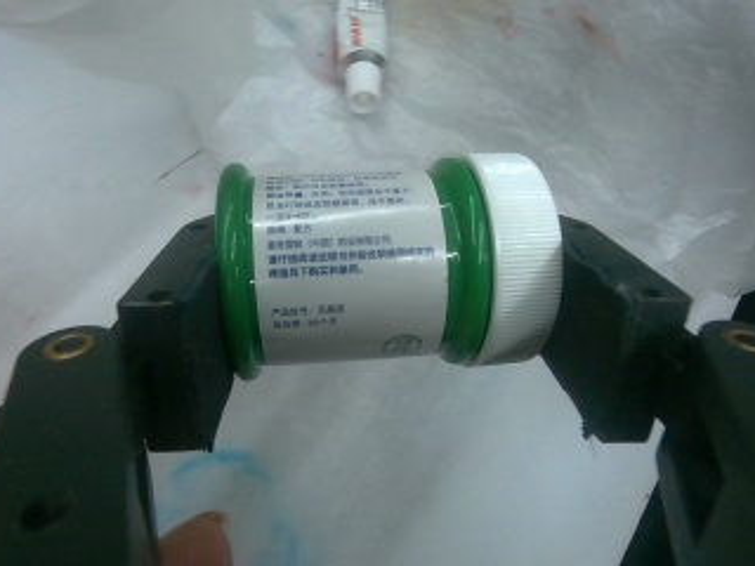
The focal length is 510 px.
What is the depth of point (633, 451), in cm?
17.7
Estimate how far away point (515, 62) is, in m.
0.240
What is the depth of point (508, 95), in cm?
23.2
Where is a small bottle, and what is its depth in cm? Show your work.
Pixel: (388, 265)
Endpoints: (221, 273), (560, 256)
Apparent size = sqrt((560 - 221)^2 + (273 - 256)^2) = 339 px
Actual size: about 5.0 cm
Distance from the camera = focal length * actual size / apparent size = 510 * 5.0 / 339 = 7.5 cm
